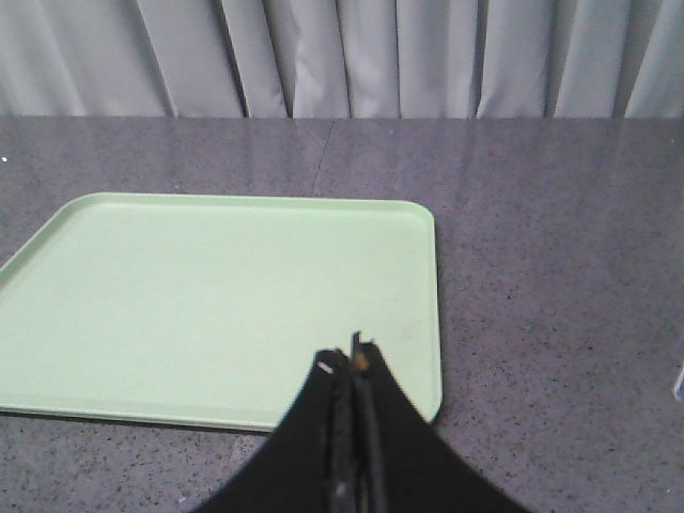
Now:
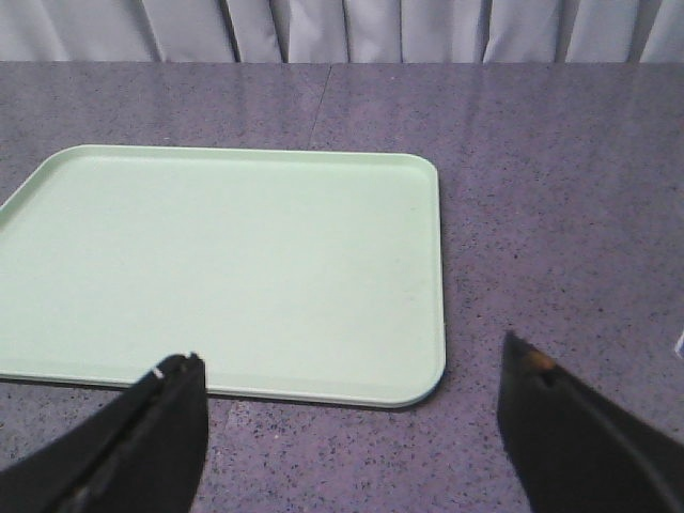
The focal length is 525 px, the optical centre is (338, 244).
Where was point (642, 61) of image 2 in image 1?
[627, 116]
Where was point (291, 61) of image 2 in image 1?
[295, 117]
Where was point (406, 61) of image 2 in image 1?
[404, 116]
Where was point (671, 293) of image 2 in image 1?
[658, 332]
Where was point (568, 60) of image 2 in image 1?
[556, 116]
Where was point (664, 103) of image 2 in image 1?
[648, 155]
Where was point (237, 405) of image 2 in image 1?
[241, 439]
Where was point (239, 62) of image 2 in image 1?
[247, 117]
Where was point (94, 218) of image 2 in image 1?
[107, 261]
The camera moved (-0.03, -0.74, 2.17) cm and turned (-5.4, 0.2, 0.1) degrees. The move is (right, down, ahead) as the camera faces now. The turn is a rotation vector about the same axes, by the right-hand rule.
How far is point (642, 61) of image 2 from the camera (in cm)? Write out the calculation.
In image 1: (627, 116)
Lens distortion: small
Without the rotation = (627, 116) rotated by (5.4, -0.2, -0.1) degrees = (632, 62)
Disparity in x = 632 − 642 = -10 px
Pixels from centre = 632 − 338 = 294 px
Depth = (focal length × move right − pixels from centre × move ahead) ÷ disparity = (525 × (-0.03) − 294 × 2.17) ÷ (-10) = (-15.75 − 637.98) ÷ (-10) = -653.73 ÷ (-10) = 65.4 cm
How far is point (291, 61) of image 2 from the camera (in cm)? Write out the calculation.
In image 1: (295, 117)
Lens distortion: small
Without the rotation = (295, 117) rotated by (5.4, -0.2, -0.1) degrees = (292, 63)
Disparity in y = 63 − 61 = 2 px, too small to triangulate
Depth by eye ≈ 70.7 cm
